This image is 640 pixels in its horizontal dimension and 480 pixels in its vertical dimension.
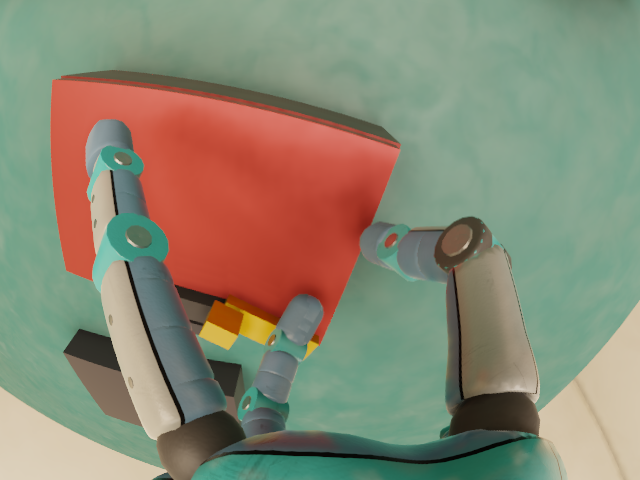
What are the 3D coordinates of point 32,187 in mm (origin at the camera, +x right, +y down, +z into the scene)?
(-227, -42, 171)

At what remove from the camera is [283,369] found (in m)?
0.113

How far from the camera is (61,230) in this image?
12.9 centimetres

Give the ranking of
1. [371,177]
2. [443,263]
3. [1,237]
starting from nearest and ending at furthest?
[443,263], [371,177], [1,237]

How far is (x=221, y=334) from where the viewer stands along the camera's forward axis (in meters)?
0.128

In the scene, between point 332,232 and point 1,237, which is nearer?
point 332,232

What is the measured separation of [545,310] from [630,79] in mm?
205

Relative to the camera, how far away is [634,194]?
164 millimetres

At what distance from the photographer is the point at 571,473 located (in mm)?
732

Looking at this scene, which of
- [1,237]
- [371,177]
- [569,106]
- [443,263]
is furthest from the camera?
[1,237]

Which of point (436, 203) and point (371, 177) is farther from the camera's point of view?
point (436, 203)

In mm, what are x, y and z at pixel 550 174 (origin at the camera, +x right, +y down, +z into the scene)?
(151, -43, 163)

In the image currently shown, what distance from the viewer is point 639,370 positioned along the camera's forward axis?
85.7 centimetres

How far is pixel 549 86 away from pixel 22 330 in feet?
1.907

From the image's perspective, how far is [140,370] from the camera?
0.136 feet

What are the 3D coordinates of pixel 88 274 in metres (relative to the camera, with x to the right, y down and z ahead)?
(-0.131, 0.019, 0.142)

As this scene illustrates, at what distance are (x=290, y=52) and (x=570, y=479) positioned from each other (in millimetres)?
1597

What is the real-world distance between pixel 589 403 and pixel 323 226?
6.495 feet

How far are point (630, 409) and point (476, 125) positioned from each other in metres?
1.823

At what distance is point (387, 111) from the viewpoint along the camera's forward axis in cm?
15.2

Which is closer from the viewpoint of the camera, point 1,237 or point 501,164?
point 501,164

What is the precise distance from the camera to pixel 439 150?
0.161 metres

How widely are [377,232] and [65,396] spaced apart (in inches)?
21.81
